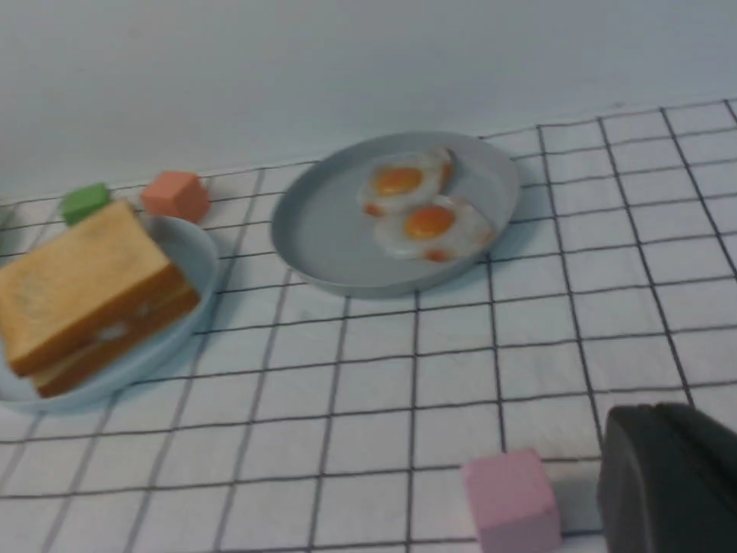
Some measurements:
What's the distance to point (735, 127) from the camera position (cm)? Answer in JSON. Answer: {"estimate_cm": 52.1}
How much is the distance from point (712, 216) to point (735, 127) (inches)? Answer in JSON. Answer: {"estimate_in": 4.2}
